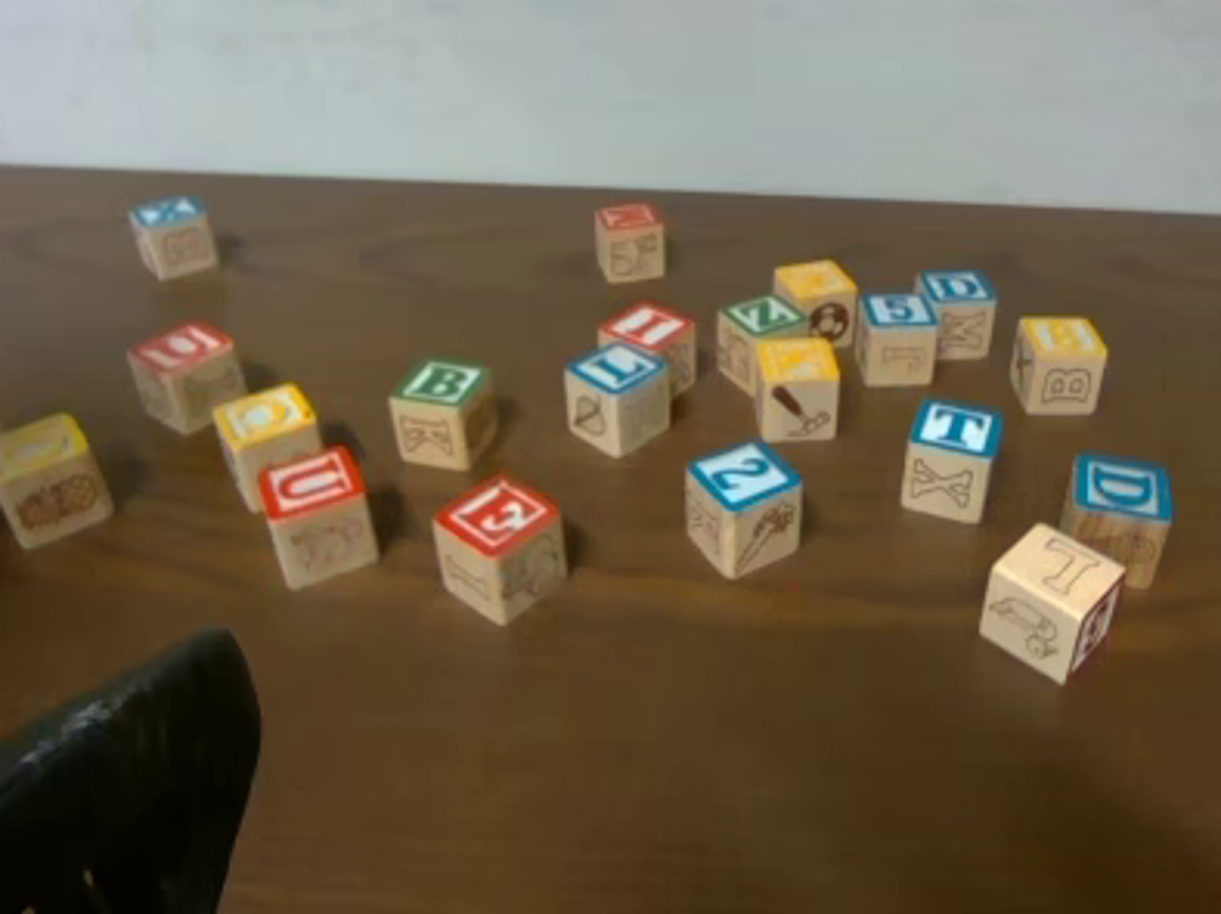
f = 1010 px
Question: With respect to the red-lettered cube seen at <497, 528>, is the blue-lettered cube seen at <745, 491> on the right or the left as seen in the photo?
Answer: right

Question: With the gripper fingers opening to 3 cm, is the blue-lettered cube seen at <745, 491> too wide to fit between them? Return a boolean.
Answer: true

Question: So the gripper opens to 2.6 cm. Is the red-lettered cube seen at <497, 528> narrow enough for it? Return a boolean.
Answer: false

